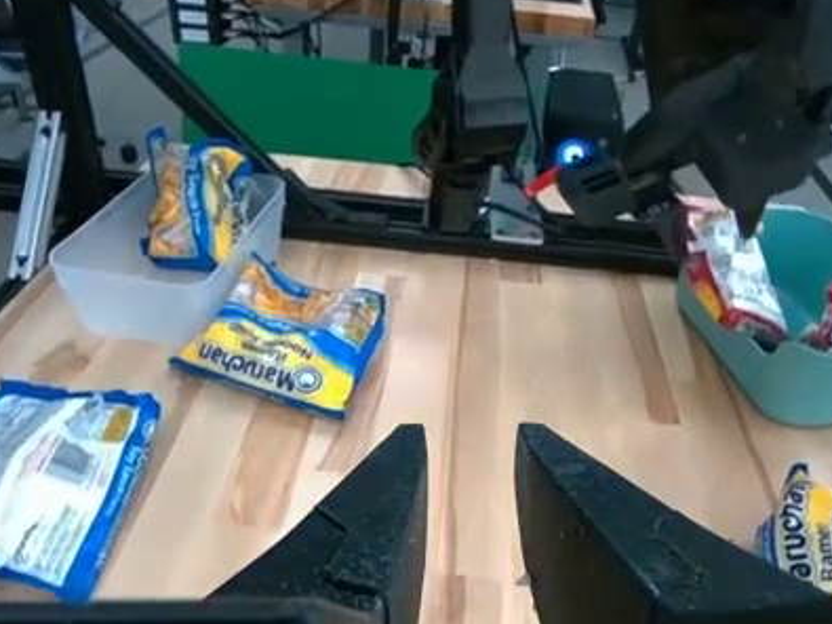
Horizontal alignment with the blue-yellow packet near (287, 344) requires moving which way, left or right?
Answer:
Left.
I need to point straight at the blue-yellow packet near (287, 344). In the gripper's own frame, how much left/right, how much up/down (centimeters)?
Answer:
10.6 centimeters to the left, then 11.6 centimeters down.
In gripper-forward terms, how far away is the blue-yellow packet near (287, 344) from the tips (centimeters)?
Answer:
About 35.7 centimeters.
